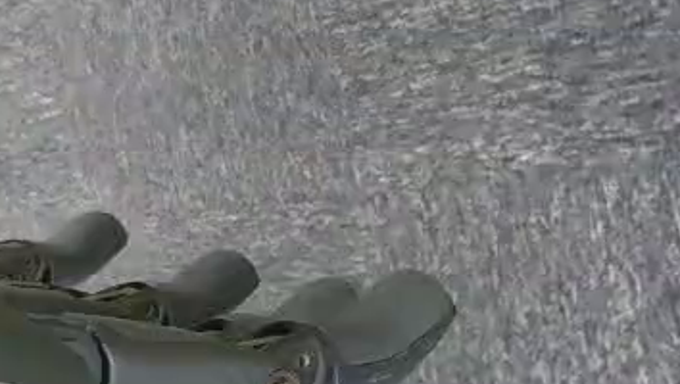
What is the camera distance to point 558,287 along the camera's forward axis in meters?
0.719

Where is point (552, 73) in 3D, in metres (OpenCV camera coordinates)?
(0.159, -0.093, 0.668)

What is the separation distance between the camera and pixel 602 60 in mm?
641

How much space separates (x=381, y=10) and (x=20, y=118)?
0.677m

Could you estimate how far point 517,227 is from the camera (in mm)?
726

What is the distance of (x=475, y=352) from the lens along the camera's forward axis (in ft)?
2.586

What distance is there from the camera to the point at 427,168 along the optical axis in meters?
0.765

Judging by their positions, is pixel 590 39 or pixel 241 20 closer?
pixel 590 39

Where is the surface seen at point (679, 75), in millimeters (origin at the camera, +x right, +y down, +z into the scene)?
(229, -82, 612)

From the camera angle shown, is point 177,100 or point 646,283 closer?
point 646,283

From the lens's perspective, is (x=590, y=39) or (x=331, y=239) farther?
(x=331, y=239)

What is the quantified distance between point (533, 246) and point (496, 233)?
0.105 ft

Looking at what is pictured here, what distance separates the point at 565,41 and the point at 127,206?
2.031 feet

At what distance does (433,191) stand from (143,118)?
0.406 metres

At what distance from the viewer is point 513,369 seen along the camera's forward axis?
30.26 inches

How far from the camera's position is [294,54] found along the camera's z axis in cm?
82.3

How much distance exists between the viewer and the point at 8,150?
1224 millimetres

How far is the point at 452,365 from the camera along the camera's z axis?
0.809 m

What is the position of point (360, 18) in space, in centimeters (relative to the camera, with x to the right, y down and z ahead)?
(1.7, -16.0, 76.3)

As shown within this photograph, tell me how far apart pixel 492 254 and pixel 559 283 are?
0.059m

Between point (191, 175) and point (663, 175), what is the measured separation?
1.705 feet
